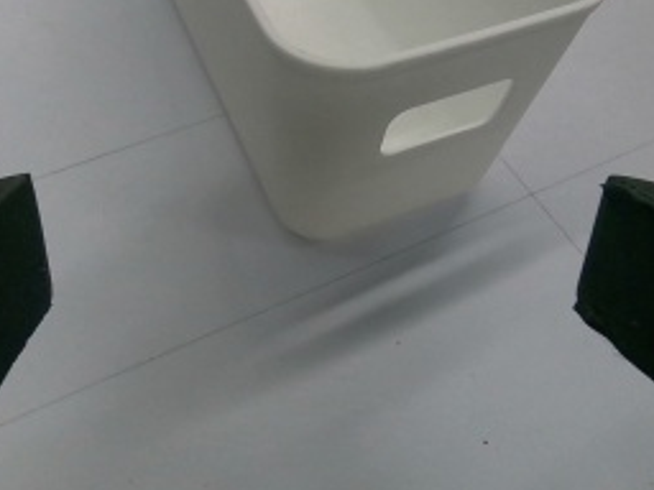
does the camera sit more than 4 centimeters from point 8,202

Yes

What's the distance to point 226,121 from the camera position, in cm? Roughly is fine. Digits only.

24

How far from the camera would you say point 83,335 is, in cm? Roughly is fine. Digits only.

19

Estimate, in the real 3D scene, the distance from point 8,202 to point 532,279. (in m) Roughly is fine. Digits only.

0.18

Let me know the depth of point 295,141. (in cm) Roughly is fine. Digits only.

16

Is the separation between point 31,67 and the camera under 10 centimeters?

No

